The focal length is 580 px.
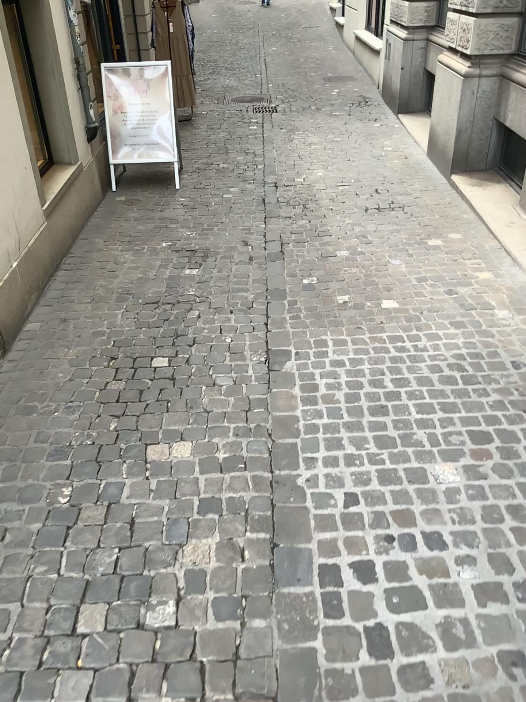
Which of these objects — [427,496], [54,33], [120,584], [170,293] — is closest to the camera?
[120,584]

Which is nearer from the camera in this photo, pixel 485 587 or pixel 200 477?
pixel 485 587

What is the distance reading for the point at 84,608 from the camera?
179 centimetres

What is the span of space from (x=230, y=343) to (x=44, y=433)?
3.53ft

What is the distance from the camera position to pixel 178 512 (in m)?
2.13

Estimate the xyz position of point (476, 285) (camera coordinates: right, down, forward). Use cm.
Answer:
(134, -36, 364)

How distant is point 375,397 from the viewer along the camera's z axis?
2.69 metres

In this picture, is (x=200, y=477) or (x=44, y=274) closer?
(x=200, y=477)

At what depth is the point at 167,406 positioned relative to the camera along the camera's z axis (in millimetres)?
2684

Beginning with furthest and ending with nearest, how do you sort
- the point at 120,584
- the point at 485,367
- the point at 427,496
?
the point at 485,367 → the point at 427,496 → the point at 120,584

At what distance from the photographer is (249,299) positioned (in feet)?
11.8

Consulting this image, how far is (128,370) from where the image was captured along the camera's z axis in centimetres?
294

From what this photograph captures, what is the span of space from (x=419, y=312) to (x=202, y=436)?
156 centimetres

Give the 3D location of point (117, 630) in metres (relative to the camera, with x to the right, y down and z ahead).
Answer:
(-0.43, 0.85, 1.73)

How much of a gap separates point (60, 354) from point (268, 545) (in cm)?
167

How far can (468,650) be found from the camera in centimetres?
165

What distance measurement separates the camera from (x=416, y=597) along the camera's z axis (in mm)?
1791

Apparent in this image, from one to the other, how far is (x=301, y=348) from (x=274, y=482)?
3.23 feet

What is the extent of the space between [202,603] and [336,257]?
2.79m

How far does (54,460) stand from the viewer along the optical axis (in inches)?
93.0

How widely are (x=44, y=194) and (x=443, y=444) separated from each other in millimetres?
3083

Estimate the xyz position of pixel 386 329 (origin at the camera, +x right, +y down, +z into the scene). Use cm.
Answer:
(69, -8, 322)

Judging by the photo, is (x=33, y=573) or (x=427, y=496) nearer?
(x=33, y=573)
